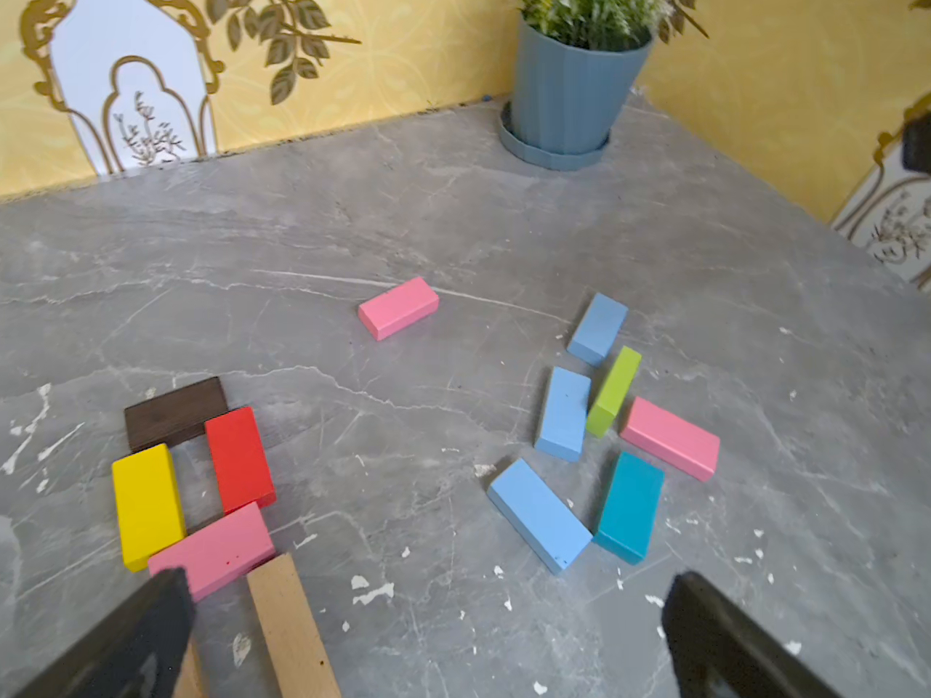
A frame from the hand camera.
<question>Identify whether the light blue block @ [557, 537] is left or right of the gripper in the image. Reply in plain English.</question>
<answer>Right, no doubt.</answer>
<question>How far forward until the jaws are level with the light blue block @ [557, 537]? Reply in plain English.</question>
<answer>Roughly 13.9 cm ahead of the tips.</answer>
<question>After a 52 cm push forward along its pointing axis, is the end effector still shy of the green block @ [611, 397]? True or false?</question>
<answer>false</answer>
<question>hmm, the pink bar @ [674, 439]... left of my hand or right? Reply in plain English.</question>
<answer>Right!</answer>
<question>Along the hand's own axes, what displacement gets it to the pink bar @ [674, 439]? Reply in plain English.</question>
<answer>Measured from the fingertips in the gripper frame, the pink bar @ [674, 439] lies 17.3 cm right, 12.9 cm down and 19.9 cm forward.</answer>
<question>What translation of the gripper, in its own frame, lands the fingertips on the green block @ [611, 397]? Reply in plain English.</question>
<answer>Measured from the fingertips in the gripper frame, the green block @ [611, 397] lies 13.0 cm right, 10.5 cm down and 21.0 cm forward.</answer>
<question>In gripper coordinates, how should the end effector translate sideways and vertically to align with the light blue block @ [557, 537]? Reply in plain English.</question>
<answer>It's 8.1 cm right and 14.7 cm down in the gripper's frame.</answer>
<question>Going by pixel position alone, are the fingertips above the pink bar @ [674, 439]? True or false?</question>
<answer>False.</answer>
